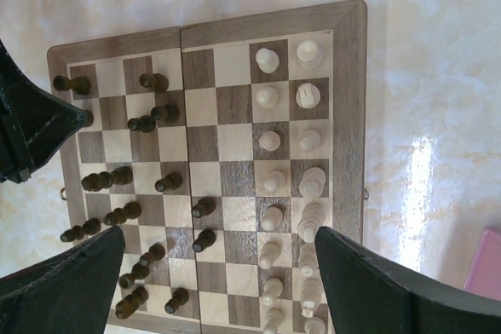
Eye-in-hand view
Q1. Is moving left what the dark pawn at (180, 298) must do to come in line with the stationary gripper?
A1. No

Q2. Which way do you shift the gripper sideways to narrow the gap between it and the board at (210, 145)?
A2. left

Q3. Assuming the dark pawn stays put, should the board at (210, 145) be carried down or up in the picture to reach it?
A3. down

